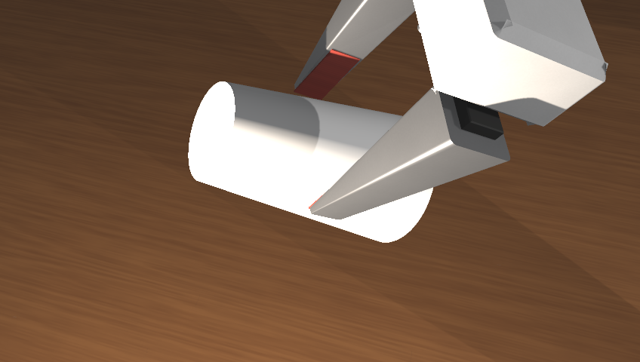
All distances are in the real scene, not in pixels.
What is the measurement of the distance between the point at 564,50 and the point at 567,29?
12 mm

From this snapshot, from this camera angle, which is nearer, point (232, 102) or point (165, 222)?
point (232, 102)

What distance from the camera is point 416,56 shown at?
119.0 cm

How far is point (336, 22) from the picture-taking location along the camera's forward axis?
0.399m

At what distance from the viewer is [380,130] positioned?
41.0 cm

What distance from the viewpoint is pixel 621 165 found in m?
0.986

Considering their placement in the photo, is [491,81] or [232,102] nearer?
[491,81]

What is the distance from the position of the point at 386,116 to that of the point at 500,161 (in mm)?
119

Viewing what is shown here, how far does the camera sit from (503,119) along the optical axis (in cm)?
106.5

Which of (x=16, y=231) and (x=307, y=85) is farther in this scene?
(x=16, y=231)

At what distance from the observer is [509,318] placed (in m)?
0.806

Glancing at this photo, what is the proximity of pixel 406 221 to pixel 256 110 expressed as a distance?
4.07 inches

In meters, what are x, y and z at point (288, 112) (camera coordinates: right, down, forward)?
(-0.015, -0.033, 0.385)

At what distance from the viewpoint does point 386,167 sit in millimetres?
335

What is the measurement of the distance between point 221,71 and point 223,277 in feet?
1.356

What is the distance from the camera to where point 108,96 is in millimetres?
1129

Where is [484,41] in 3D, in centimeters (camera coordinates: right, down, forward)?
(5.7, -4.8, 27.5)
